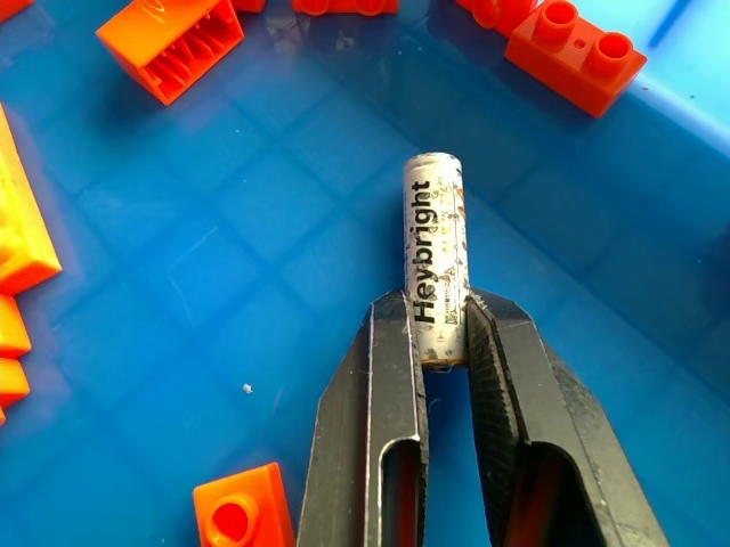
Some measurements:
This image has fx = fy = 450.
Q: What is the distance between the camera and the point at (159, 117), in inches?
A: It's about 5.6 inches away.
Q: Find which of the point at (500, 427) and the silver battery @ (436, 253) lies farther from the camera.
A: That's the silver battery @ (436, 253).
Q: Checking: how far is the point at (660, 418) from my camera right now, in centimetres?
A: Depth: 10.2 centimetres.
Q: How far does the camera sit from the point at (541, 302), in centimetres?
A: 11.2 centimetres from the camera.
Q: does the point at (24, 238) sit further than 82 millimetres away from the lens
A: yep
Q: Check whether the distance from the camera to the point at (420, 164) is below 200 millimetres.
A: yep
